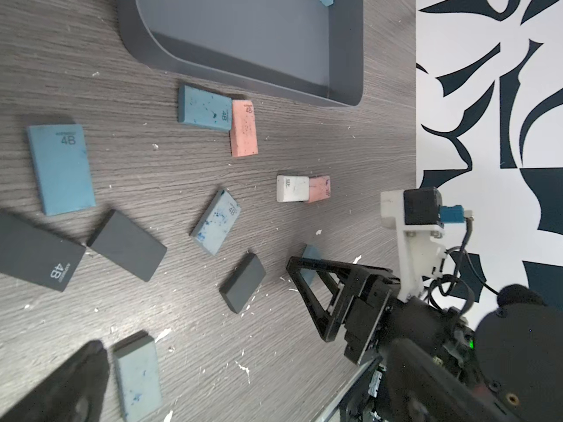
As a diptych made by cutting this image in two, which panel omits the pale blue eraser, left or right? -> Right
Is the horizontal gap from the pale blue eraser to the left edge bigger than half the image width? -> No
